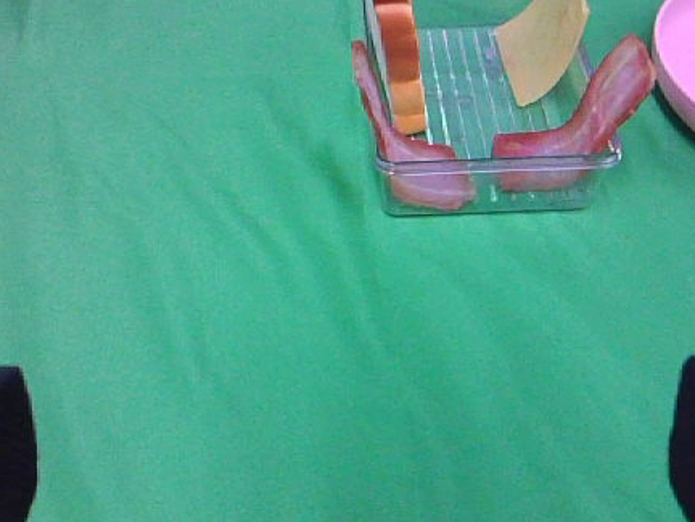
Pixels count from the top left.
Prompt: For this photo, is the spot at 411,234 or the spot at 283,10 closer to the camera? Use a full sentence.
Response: Between the spot at 411,234 and the spot at 283,10, the lens is nearest to the spot at 411,234.

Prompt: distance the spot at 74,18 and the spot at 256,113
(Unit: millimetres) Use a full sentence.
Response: The straight-line distance between the spot at 74,18 and the spot at 256,113 is 170 millimetres.

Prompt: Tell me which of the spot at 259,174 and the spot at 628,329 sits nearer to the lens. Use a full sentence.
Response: Comparing how far the spot at 259,174 and the spot at 628,329 are from the camera, the nearer is the spot at 628,329.

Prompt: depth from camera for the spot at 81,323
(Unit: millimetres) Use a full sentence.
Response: The spot at 81,323 has a depth from the camera of 421 millimetres.

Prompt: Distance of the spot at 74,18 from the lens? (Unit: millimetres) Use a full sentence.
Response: The spot at 74,18 appears at a camera distance of 570 millimetres.

